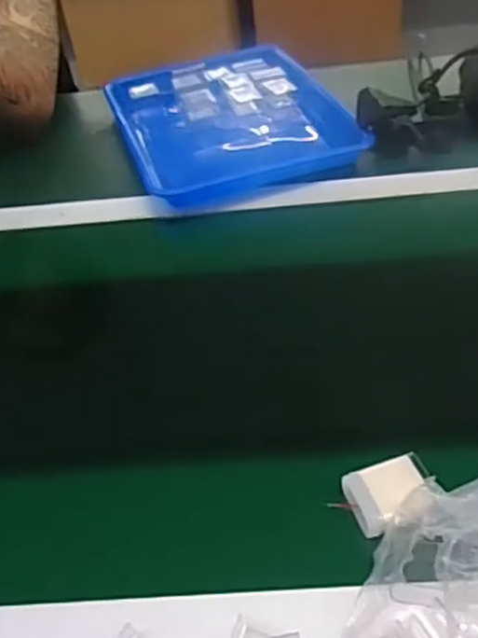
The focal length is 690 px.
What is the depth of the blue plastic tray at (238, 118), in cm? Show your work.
Edge pixels: (139, 177), (353, 116)
Actual size ≈ 27.0 cm
Size in pixels = √((353 − 139)² + (177 − 116)²) = 223 px
Depth = focal length × actual size ÷ size in pixels = 690 × 27.0 ÷ 223 = 83.5 cm
